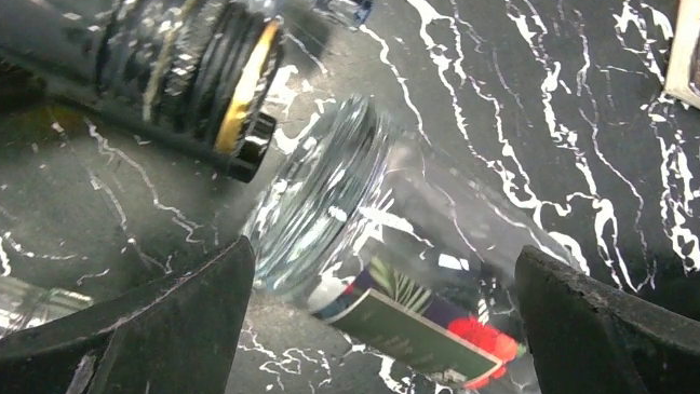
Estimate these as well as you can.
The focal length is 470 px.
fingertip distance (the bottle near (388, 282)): 0.030 meters
